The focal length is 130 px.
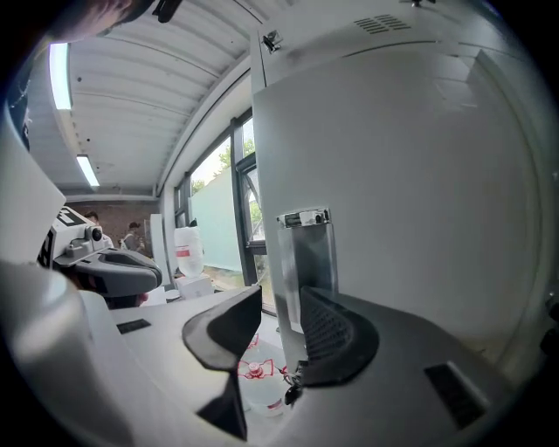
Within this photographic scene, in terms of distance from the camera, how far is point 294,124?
0.13m

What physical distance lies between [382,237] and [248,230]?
4.143 feet

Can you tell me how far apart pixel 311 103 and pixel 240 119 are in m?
1.72

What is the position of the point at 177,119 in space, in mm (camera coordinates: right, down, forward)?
(-1469, -1466, 1290)

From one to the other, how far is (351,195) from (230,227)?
1.55 m

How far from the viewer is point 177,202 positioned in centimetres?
275.1

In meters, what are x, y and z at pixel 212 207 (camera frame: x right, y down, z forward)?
(-0.963, -0.214, 1.720)

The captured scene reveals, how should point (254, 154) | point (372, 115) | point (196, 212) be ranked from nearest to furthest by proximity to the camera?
1. point (372, 115)
2. point (254, 154)
3. point (196, 212)

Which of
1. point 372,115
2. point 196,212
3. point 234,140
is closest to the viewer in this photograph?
point 372,115

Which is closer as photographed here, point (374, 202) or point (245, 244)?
point (374, 202)

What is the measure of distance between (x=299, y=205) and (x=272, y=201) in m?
0.04

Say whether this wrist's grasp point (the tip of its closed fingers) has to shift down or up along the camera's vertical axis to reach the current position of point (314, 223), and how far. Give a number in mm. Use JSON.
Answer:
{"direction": "up", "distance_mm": 52}

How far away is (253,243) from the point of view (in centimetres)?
121.2

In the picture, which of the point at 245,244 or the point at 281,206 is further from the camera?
the point at 245,244

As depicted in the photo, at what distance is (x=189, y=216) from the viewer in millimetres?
2187

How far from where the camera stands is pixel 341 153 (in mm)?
106

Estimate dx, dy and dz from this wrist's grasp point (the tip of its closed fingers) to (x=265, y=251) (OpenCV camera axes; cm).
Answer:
(-13.8, 20.3, 102.9)

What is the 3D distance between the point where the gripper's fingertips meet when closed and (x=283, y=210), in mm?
77

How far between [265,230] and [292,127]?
0.13m

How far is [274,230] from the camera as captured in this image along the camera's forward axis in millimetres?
154

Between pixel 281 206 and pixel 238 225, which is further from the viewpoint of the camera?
pixel 238 225

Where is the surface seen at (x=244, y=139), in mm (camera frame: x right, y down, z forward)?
(-433, -965, 1352)

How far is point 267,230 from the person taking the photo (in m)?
0.16

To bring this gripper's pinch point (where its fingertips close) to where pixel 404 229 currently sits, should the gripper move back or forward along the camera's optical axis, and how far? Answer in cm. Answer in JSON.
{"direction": "back", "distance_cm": 2.6}

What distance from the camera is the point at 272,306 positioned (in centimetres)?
121.0

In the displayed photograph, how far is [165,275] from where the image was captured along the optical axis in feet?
7.57

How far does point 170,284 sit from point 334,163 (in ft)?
12.30
